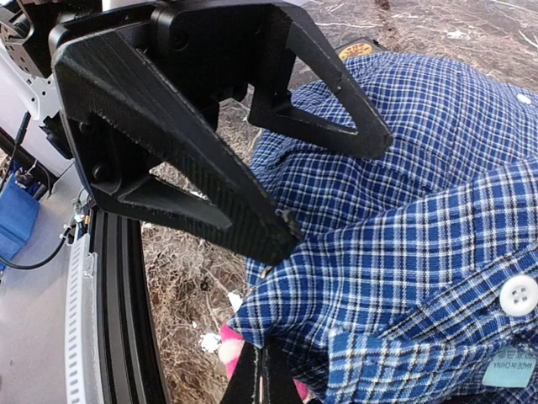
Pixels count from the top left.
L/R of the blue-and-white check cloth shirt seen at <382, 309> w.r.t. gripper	Right
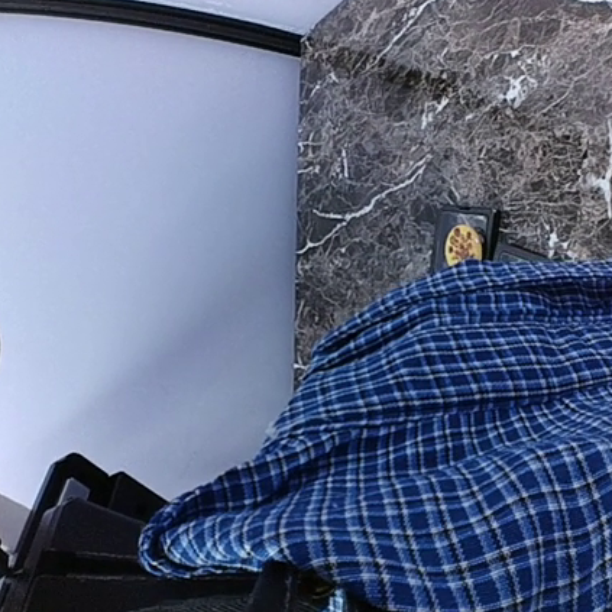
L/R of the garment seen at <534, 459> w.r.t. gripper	Right
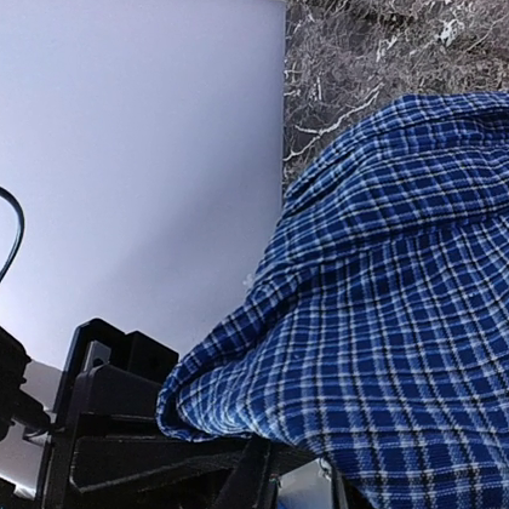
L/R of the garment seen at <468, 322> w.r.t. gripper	Right
